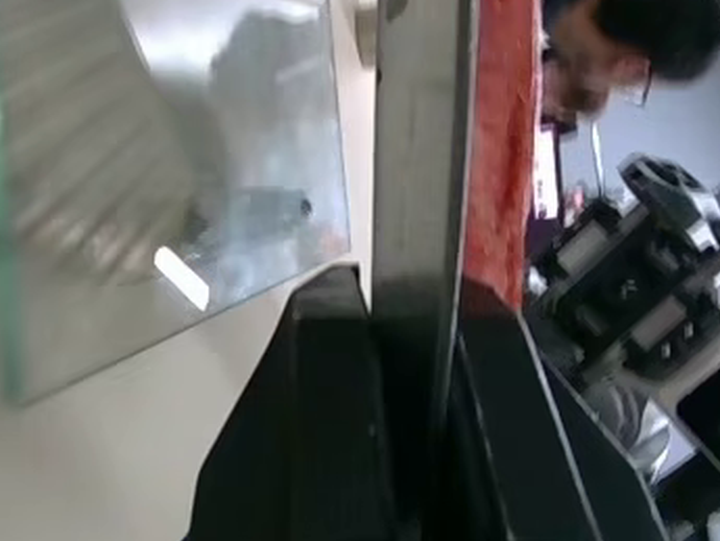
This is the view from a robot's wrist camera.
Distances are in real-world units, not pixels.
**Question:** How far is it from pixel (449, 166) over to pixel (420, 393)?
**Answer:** 1.9 centimetres.

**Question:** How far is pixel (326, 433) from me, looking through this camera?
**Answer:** 6.2 centimetres.

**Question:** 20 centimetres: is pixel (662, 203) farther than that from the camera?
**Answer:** Yes.

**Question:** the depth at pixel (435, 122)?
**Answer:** 6.5 centimetres.

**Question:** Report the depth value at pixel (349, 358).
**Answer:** 7.0 centimetres.

